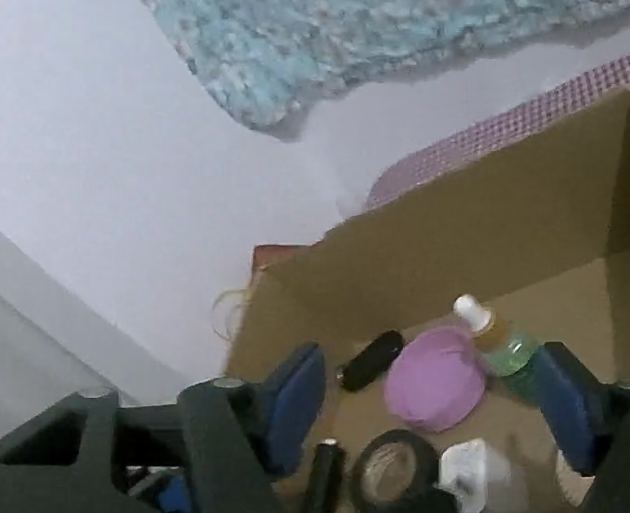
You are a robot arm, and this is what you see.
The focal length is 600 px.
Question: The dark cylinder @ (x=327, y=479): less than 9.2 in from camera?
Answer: nope

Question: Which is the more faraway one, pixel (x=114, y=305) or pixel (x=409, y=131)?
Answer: Pixel (x=409, y=131) is farther.

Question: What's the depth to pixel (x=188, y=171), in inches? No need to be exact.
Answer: It's 43 in away.

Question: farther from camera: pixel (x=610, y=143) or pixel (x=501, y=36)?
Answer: That would be pixel (x=501, y=36).

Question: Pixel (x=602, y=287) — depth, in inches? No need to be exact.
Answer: Pixel (x=602, y=287) sits about 14 in away.

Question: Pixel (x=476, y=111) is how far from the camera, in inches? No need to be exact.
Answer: 43 in from the camera.

